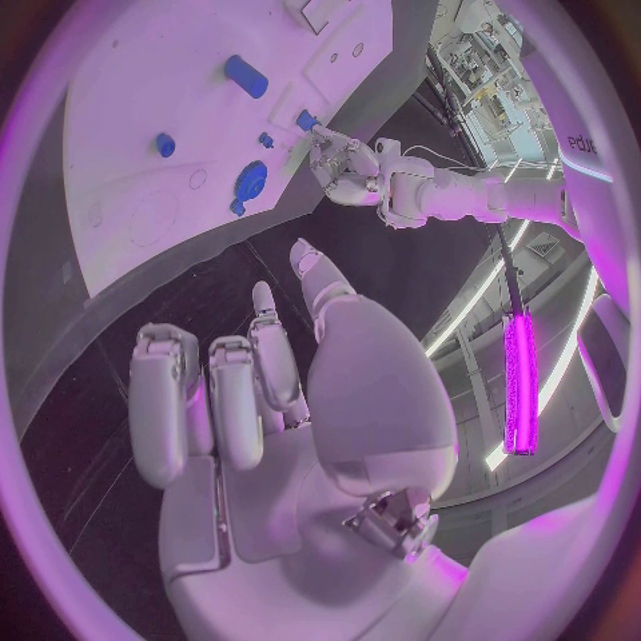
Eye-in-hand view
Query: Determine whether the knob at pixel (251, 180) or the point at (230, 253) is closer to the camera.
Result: The knob at pixel (251, 180), I think.
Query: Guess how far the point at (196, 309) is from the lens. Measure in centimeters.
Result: Depth: 70.8 centimeters.
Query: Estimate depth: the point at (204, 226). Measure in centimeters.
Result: I'd estimate 24.6 centimeters.
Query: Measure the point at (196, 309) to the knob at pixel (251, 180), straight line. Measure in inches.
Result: It comes to 25.6 inches.
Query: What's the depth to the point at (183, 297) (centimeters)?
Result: Somewhere near 67.6 centimeters.
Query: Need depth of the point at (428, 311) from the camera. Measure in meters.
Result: Close to 1.155 meters.
